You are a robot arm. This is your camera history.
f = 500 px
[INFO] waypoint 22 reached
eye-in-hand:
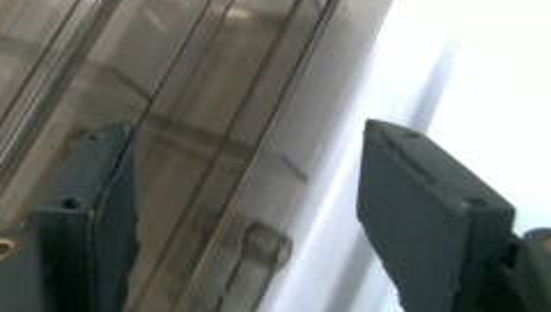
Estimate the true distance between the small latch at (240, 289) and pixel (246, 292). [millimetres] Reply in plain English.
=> ~3 millimetres
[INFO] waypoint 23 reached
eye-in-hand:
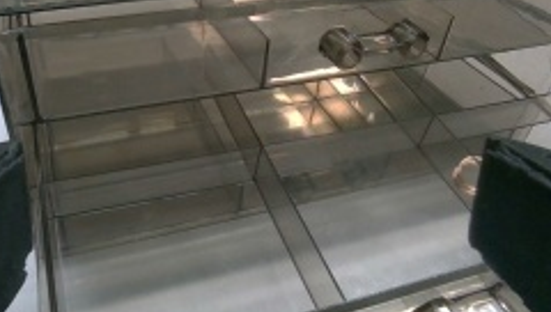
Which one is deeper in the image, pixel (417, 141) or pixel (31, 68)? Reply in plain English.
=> It would be pixel (417, 141).
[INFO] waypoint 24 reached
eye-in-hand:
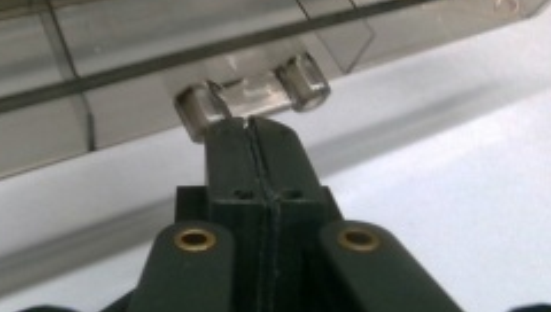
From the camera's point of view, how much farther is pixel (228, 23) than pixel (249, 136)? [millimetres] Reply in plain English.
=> Close to 85 millimetres.
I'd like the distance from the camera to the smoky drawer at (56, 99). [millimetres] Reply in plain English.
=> Estimated at 86 millimetres.
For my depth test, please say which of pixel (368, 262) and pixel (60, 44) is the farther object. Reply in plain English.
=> Looks like pixel (60, 44).
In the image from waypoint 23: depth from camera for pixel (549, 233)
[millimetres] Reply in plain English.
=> Approximately 82 millimetres.
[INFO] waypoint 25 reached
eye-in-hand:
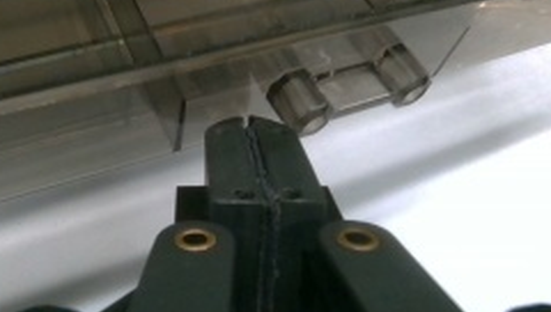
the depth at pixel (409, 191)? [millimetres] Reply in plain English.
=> About 165 millimetres.
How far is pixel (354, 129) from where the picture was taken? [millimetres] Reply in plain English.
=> It's about 173 millimetres away.
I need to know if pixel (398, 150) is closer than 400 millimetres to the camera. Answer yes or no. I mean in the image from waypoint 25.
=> yes
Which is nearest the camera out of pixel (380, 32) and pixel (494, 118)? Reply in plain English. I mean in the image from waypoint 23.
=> The nearer one is pixel (380, 32).
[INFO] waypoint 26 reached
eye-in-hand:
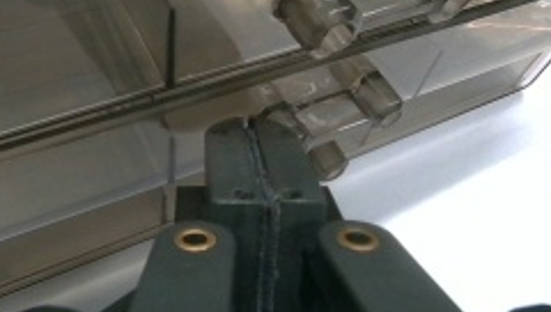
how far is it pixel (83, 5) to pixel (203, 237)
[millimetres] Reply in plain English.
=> The distance is about 38 millimetres.
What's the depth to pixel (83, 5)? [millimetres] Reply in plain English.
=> Looks like 67 millimetres.
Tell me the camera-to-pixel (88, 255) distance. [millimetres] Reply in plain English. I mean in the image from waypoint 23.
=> I'd estimate 193 millimetres.
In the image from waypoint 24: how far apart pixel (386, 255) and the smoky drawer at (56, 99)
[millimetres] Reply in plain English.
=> The distance is about 61 millimetres.
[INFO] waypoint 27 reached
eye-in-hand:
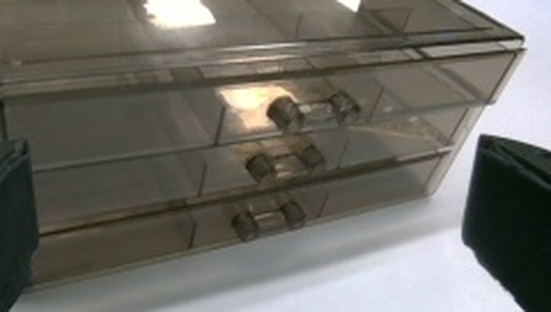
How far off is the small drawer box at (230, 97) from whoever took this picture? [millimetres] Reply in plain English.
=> It's 175 millimetres away.
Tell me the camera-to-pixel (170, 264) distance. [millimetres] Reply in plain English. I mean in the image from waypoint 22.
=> It's roughly 166 millimetres from the lens.
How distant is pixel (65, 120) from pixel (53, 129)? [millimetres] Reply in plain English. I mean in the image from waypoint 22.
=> Best guess: 5 millimetres.
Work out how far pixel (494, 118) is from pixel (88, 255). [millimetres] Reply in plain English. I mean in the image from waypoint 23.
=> It comes to 191 millimetres.
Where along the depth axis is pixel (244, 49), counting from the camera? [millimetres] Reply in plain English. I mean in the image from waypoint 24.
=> Maybe 86 millimetres.
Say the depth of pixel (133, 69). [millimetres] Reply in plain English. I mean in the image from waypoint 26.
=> Somewhere near 81 millimetres.
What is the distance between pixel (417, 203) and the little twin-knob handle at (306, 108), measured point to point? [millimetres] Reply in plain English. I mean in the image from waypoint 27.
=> It comes to 139 millimetres.
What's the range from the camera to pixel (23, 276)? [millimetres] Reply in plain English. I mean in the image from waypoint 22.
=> Somewhere near 59 millimetres.
